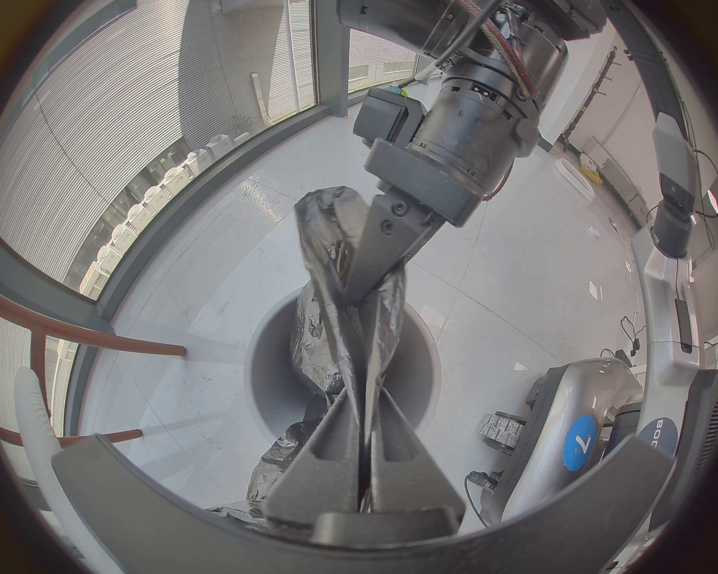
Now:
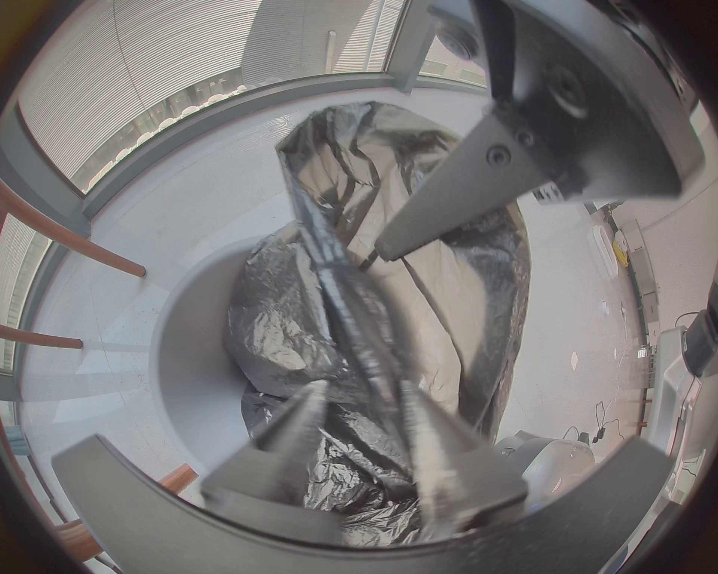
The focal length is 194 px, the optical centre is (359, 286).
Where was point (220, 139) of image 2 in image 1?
[204, 216]
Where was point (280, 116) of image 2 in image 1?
[246, 179]
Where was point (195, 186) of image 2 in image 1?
[201, 264]
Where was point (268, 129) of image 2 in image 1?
[243, 194]
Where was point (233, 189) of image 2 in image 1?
[235, 257]
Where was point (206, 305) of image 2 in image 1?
[272, 349]
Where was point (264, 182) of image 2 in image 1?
[259, 243]
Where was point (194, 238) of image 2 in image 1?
[219, 308]
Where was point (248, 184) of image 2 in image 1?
[246, 248]
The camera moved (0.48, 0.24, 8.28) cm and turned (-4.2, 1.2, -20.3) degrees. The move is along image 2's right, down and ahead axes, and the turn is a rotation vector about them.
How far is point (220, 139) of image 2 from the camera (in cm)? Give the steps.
In image 1: (204, 216)
Lens distortion: too large to triangulate
Depth ~ 44.2 cm
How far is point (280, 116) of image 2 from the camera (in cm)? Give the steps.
In image 1: (246, 179)
Lens distortion: too large to triangulate
Depth ~ 51.0 cm
